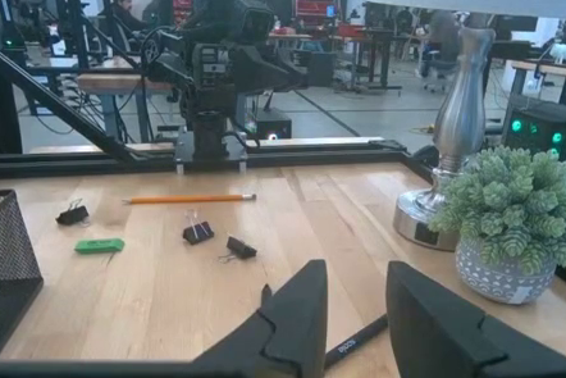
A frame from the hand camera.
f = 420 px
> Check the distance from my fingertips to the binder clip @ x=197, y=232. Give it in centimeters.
Around 43.3 cm.
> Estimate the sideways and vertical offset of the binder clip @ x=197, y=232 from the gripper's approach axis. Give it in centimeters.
Left 15.7 cm, then down 13.8 cm.
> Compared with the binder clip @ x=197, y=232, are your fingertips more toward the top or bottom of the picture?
Bottom.
